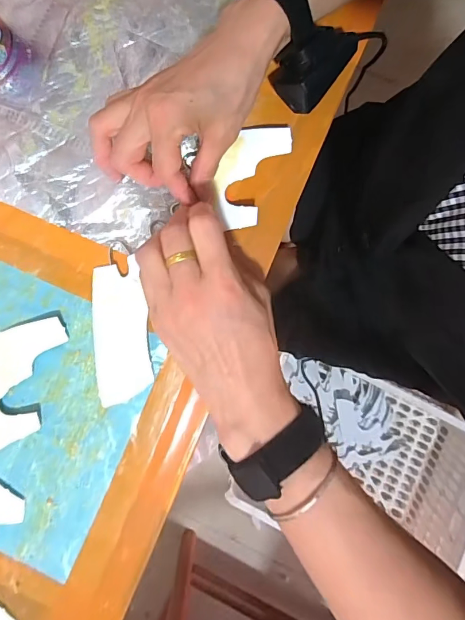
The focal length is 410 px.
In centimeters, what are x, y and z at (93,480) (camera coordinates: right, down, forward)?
(-9.6, 10.4, 33.7)

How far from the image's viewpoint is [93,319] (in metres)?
0.32

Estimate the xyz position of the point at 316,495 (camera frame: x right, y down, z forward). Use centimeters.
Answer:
(4.8, 9.2, 27.4)

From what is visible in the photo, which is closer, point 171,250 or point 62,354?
point 171,250

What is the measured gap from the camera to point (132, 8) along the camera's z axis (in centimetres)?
28.6

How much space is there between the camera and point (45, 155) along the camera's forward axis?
1.004 feet

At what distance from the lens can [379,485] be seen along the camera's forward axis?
1.06 meters

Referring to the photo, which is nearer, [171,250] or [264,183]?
[171,250]

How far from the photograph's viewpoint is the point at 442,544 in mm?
922

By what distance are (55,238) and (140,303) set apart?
8.2cm

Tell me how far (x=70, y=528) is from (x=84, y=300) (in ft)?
0.49

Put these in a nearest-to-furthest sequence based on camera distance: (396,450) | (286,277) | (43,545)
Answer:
1. (43,545)
2. (286,277)
3. (396,450)

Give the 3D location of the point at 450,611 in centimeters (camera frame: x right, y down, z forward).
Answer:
(11.4, 14.3, 27.1)

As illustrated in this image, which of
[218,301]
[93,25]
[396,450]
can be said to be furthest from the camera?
[396,450]

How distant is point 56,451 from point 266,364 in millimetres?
166

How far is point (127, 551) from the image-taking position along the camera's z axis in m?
0.34

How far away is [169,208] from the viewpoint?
31.3cm

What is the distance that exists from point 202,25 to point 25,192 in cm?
19.6

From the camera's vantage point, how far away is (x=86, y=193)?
12.26 inches

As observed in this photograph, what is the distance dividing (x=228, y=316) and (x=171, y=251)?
53mm

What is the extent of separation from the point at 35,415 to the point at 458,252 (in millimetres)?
307

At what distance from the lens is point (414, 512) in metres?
1.05
